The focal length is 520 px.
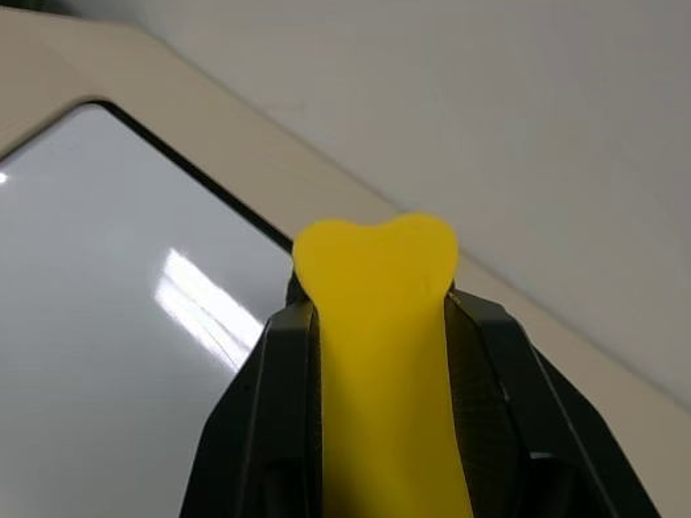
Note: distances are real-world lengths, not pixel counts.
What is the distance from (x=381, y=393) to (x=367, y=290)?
0.063 ft

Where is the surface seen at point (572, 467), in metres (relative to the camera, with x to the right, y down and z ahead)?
(0.027, 0.025, 0.062)

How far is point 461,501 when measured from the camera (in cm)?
8.6

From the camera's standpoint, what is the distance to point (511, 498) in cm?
6.5

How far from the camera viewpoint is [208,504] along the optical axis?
0.189ft

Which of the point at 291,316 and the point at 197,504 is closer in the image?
the point at 197,504

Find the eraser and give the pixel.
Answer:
[378,346]

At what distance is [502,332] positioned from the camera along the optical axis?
0.260 feet

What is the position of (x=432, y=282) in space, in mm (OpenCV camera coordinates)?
(17, 4, 100)

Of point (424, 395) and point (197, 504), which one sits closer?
point (197, 504)

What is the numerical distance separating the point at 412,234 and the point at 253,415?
0.171 ft

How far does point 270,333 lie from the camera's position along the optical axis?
81mm

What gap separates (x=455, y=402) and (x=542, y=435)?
2.7 centimetres

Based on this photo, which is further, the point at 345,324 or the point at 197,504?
the point at 345,324

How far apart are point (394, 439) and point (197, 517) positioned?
1.62 inches

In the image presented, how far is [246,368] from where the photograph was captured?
0.07 meters

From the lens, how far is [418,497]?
0.09 meters

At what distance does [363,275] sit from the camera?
3.93 inches
